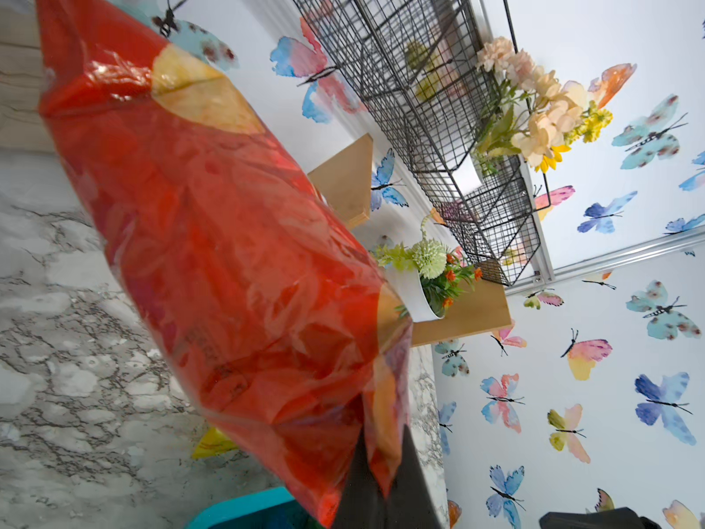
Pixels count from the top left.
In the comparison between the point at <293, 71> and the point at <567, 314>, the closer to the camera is the point at <293, 71>.
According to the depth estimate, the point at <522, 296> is 35.6 in from the camera.
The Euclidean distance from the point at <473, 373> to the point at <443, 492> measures 12.5 in.
